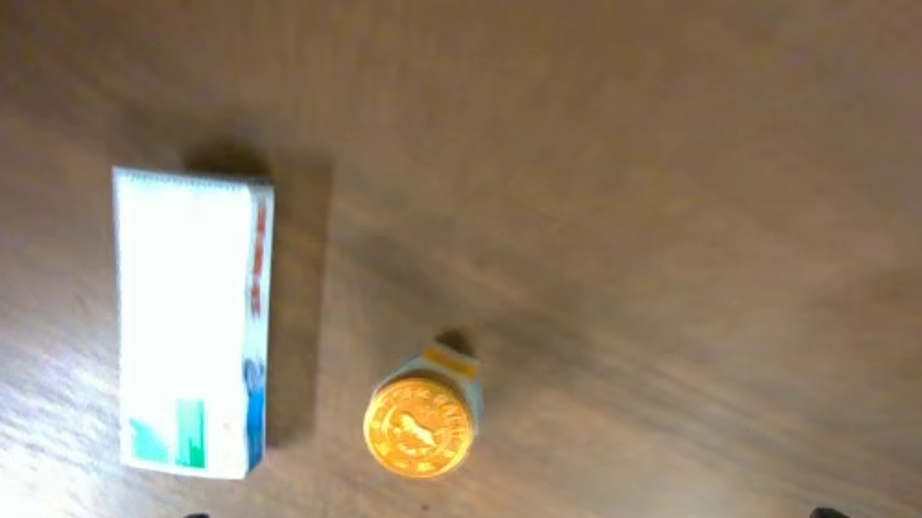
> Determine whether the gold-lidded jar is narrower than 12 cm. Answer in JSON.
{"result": true}
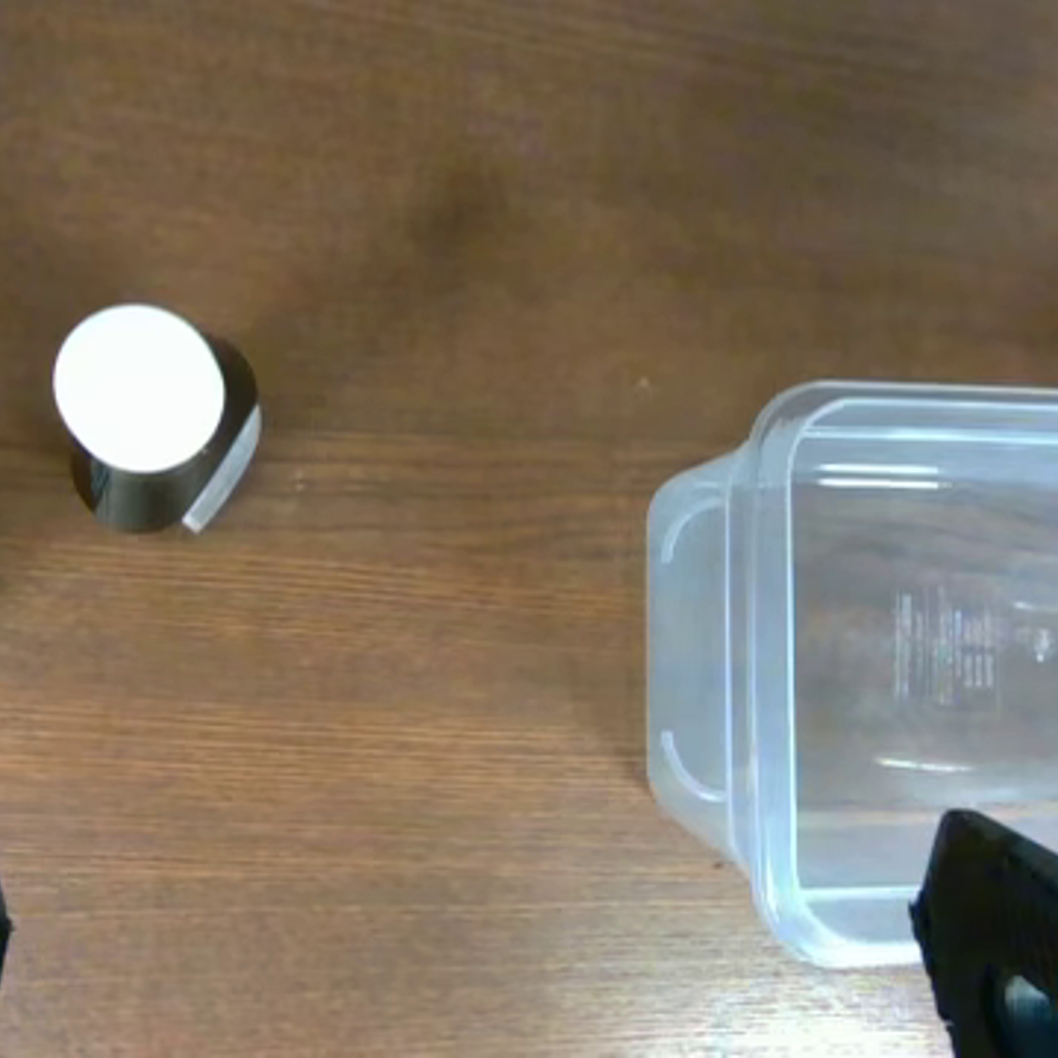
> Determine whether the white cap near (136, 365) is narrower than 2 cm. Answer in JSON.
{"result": false}
